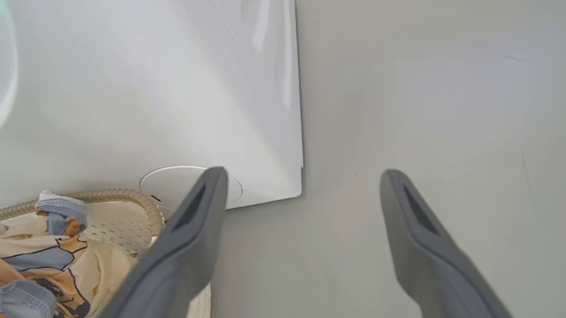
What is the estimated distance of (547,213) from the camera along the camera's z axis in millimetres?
369

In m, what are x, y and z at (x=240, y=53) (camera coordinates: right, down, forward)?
(-0.035, -0.090, 0.323)

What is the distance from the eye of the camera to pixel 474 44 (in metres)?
0.493

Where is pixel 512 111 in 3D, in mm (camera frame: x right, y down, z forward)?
(265, -54, 431)

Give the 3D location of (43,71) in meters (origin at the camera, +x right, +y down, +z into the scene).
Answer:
(-0.173, -0.063, 0.274)

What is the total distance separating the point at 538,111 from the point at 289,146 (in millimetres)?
283

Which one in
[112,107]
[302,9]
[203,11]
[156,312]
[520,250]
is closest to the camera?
[156,312]

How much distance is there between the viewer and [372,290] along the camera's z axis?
0.392 m

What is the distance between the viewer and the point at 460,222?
0.394 metres

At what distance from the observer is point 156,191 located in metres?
0.433

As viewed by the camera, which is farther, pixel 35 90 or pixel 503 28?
pixel 503 28

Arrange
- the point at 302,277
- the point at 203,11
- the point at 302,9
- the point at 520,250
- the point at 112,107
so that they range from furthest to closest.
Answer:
the point at 302,9 → the point at 302,277 → the point at 520,250 → the point at 112,107 → the point at 203,11

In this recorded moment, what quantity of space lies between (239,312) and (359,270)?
135 mm

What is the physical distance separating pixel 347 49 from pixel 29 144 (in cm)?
42.3

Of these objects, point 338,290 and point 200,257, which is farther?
point 338,290

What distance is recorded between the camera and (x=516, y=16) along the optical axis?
0.492 meters

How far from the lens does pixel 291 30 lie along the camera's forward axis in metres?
0.571

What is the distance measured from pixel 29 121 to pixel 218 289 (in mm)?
258

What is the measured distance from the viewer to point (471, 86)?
46.5 centimetres

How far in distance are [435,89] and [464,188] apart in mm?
138

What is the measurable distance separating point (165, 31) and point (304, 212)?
27.8 cm

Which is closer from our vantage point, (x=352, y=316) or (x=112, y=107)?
(x=112, y=107)

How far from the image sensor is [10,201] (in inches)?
17.34
